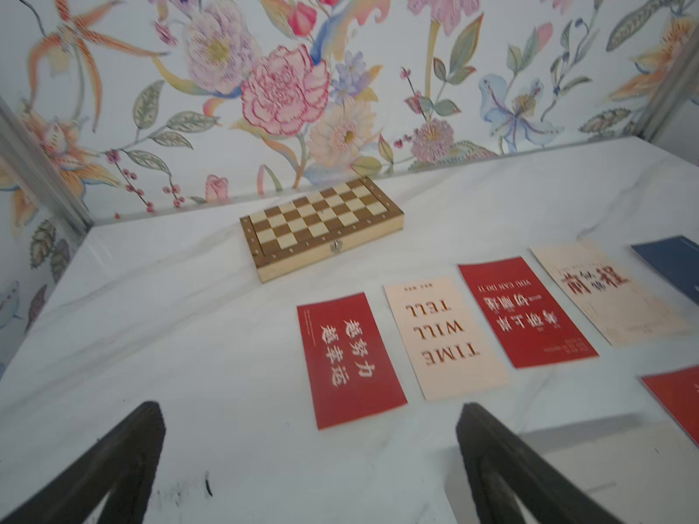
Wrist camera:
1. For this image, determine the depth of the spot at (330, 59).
approx. 477 mm
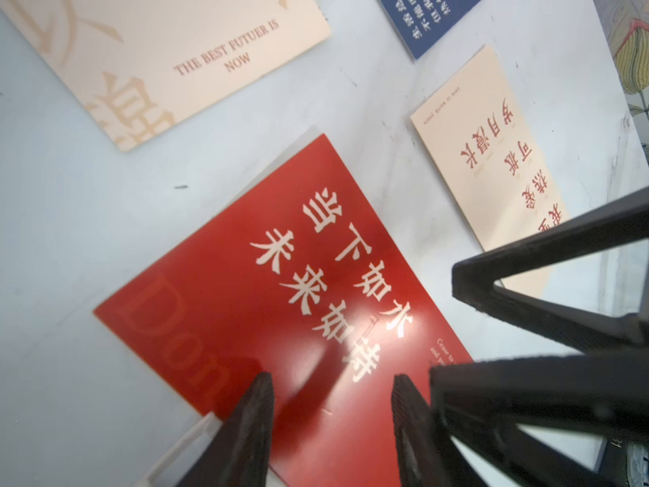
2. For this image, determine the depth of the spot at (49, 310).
approx. 79 mm
